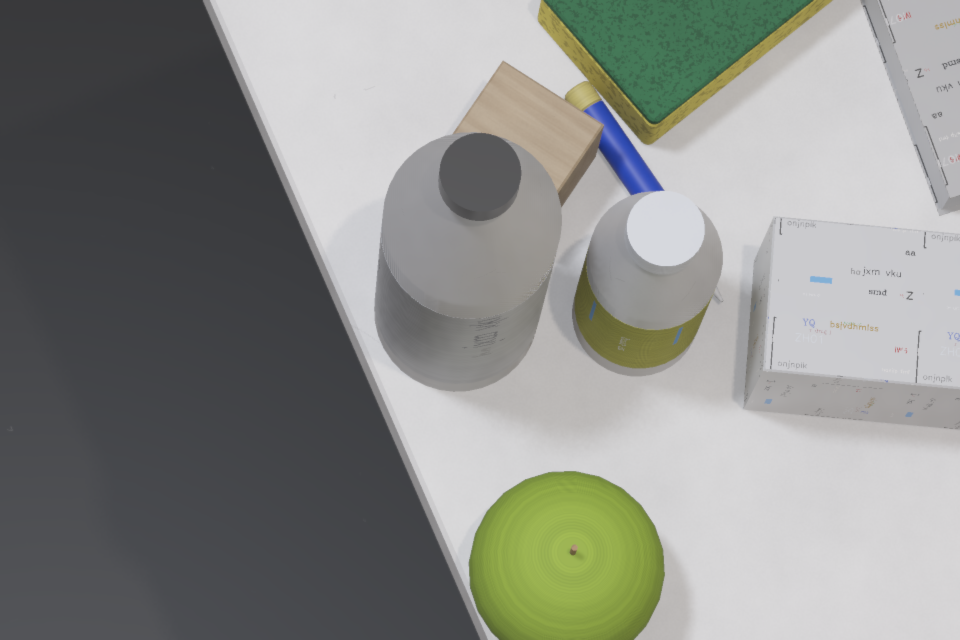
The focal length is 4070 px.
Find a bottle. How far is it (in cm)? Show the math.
Location: (646, 283)
Endpoints: (585, 258), (707, 307)
Span in the image = √((707 - 585)² + (307 - 258)²) = 131 px
Actual span ≈ 5.2 cm
Depth = focal length × actual span / span in the image = 4070 × 5.2 / 131 = 161.6 cm
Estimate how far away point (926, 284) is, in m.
1.63
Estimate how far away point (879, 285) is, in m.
1.63
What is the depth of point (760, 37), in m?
1.69
